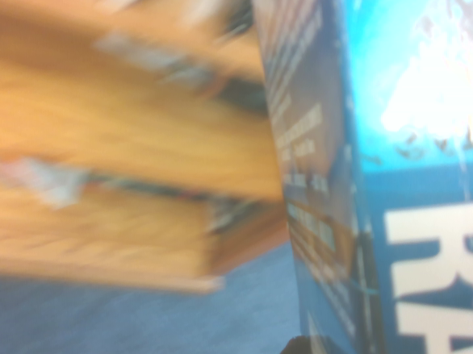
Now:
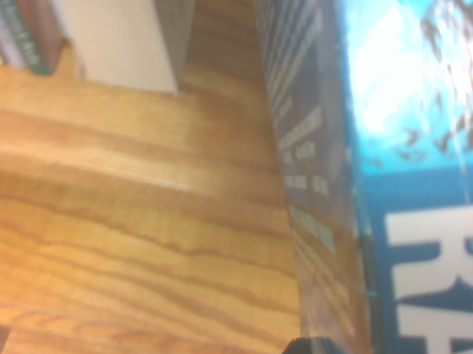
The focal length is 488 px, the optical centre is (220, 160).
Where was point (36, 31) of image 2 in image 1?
out of view
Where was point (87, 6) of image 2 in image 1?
out of view
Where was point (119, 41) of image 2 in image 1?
out of view
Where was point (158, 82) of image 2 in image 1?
out of view
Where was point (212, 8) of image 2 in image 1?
out of view
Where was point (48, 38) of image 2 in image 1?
out of view
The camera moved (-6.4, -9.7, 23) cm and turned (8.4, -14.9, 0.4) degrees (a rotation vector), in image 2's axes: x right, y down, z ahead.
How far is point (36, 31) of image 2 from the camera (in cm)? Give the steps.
In image 1: out of view, so can't triangulate
Depth ≈ 19.8 cm
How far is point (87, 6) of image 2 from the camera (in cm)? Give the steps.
In image 1: out of view, so can't triangulate
Depth ≈ 18.3 cm
